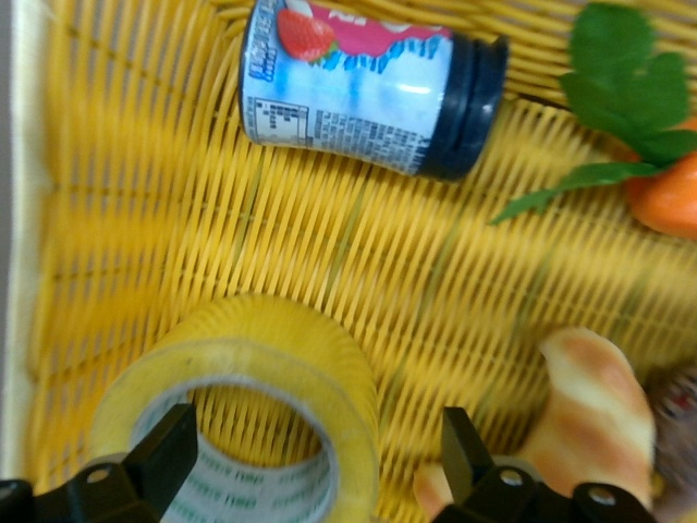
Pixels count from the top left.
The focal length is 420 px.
**Coming at the toy croissant at (587, 397) from the side opposite the gripper: is that from the right or left in the image?**
right

**If this photo were printed on thin paper and held up to a light, would the tape at (256, 360) look to the left or right of the toy croissant at (587, 397) when seen from the front?**
left

